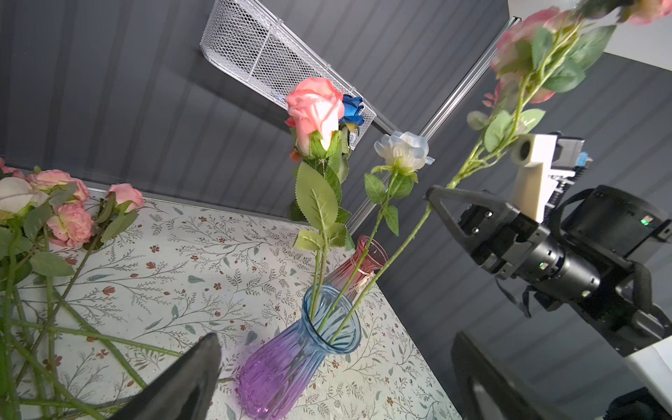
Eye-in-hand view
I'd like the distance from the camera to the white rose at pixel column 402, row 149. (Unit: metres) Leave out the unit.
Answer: 0.36
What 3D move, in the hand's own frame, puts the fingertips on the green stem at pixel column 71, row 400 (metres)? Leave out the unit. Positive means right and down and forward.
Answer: -0.31, 0.23, 0.10
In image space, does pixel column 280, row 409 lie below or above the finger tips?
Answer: below
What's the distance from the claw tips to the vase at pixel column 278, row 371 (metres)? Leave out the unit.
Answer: 0.32
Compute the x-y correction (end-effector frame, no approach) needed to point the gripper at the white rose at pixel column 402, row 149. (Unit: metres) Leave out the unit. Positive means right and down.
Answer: 0.11, 0.00
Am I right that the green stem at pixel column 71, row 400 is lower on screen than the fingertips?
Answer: yes
